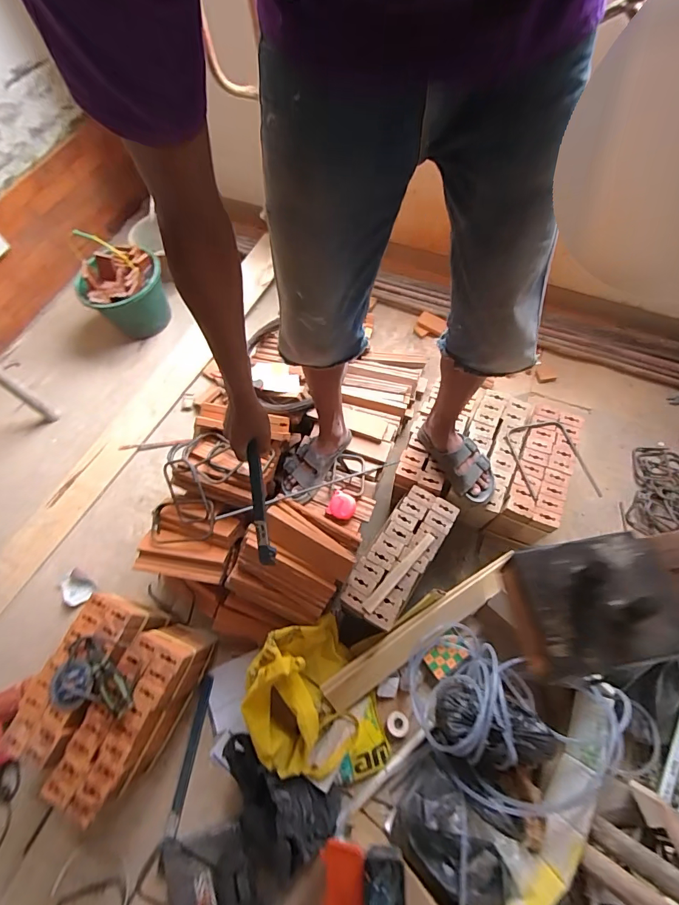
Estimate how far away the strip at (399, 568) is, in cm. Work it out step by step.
Opposite edges: (430, 534), (364, 613)
True span ~ 24.7 cm
Span in the image = sqrt((430 - 364)**2 + (613 - 534)**2) = 103 px
Focal length ~ 410 px
Depth = focal length * true span / span in the image = 410 * 24.7 / 103 = 98.3 cm
